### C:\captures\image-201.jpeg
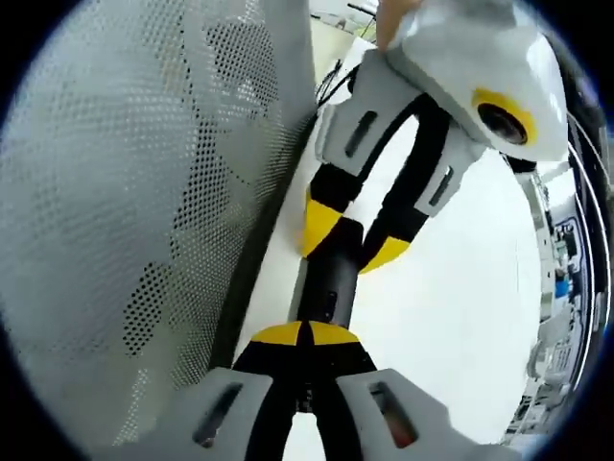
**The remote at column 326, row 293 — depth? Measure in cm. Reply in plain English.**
In camera coordinates, the remote at column 326, row 293 has a depth of 13.5 cm.

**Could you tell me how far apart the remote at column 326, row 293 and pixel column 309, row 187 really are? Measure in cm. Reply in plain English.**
The real-world distance between the remote at column 326, row 293 and pixel column 309, row 187 is approximately 7.2 cm.

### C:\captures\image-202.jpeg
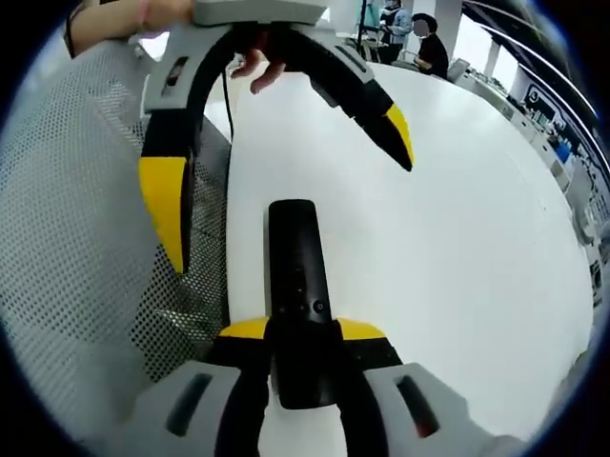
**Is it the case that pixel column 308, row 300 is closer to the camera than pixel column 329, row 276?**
Yes

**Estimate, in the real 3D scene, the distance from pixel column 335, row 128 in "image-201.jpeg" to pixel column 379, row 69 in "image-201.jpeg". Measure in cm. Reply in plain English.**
Pixel column 335, row 128 in "image-201.jpeg" and pixel column 379, row 69 in "image-201.jpeg" sit about 3.7 cm from each other.

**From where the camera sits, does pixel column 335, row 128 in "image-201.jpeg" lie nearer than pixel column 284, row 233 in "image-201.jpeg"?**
Yes

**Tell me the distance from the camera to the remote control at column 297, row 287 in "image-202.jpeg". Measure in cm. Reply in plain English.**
The depth of the remote control at column 297, row 287 in "image-202.jpeg" is 12.5 cm.

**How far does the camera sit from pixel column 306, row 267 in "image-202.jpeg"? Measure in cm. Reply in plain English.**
From where the picture was taken, pixel column 306, row 267 in "image-202.jpeg" is about 13.1 cm away.

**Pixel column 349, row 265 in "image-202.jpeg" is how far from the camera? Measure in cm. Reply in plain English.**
Pixel column 349, row 265 in "image-202.jpeg" appears at a camera distance of 14.9 cm.

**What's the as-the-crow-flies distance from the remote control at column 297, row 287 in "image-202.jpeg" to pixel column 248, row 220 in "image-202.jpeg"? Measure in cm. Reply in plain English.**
Going straight from the remote control at column 297, row 287 in "image-202.jpeg" to pixel column 248, row 220 in "image-202.jpeg" covers 7.7 cm.

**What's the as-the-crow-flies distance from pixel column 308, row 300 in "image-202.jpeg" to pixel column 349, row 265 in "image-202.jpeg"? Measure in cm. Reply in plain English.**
Between pixel column 308, row 300 in "image-202.jpeg" and pixel column 349, row 265 in "image-202.jpeg", the distance is 4.6 cm.

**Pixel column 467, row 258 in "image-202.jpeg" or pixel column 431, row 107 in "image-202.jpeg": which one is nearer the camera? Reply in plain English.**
Depth-wise, of pixel column 467, row 258 in "image-202.jpeg" and pixel column 431, row 107 in "image-202.jpeg", the nearer is pixel column 467, row 258 in "image-202.jpeg".

